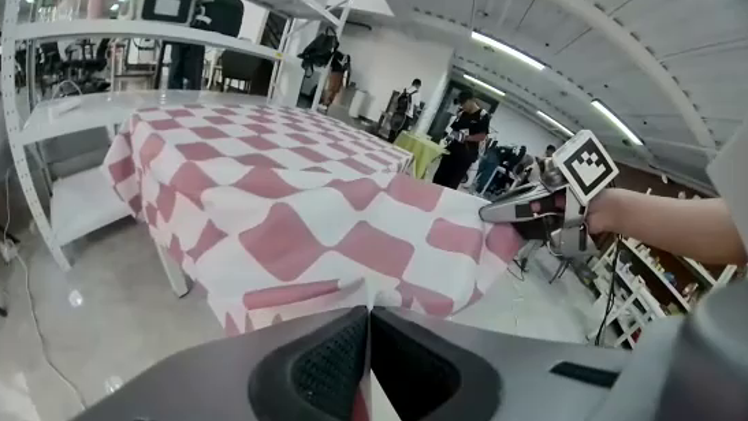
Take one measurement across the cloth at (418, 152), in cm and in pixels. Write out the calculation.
True size ≈ 46.0 cm
Endpoints: (398, 136), (431, 163)
Size in the image = √((431 − 398)² + (163 − 136)²) = 43 px
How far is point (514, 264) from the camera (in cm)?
208.4
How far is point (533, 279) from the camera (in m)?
1.952
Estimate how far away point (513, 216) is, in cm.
24.8
